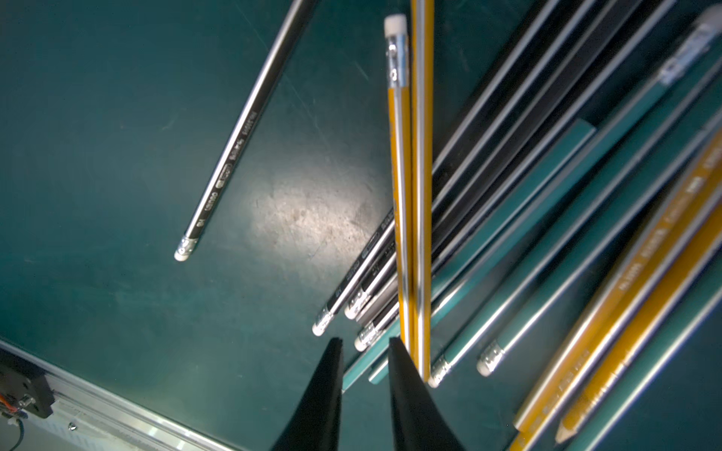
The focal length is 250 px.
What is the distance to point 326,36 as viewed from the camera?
9.6 cm

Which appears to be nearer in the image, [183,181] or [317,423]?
[317,423]

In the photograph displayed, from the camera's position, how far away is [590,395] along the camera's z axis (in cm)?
12.0

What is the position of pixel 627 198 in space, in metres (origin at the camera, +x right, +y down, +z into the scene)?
(0.095, -0.006, 0.090)

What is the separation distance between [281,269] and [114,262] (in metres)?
0.125

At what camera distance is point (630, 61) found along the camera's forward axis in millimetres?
80

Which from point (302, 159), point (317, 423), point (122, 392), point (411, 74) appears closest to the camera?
point (317, 423)

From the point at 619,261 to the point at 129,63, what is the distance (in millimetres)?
226

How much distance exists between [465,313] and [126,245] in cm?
20.4

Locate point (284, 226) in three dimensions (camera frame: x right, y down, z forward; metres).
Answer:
(-0.038, 0.005, 0.129)

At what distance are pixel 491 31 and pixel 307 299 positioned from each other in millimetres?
137

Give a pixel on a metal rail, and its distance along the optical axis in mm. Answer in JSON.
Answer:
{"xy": [98, 395], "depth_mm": 238}

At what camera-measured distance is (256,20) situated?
0.099 metres

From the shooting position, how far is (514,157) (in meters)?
0.096

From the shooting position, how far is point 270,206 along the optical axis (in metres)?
0.126

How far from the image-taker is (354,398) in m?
0.159

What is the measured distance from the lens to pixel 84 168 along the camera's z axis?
0.145 meters

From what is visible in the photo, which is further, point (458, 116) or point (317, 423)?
point (458, 116)
